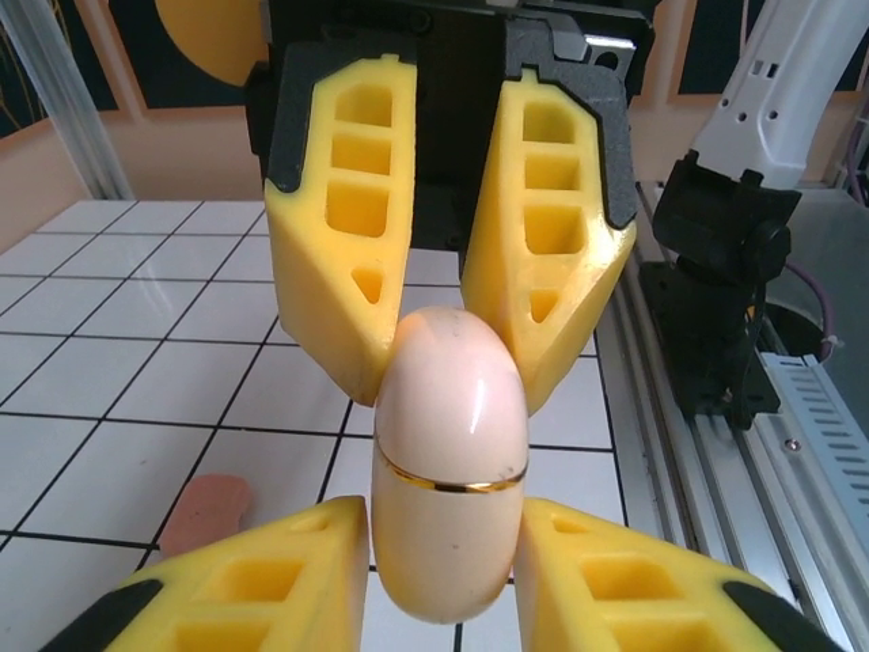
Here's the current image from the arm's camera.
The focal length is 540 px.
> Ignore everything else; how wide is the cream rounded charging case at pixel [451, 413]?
22 millimetres
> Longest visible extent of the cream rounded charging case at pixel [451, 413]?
47 millimetres
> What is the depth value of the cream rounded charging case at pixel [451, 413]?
73 millimetres
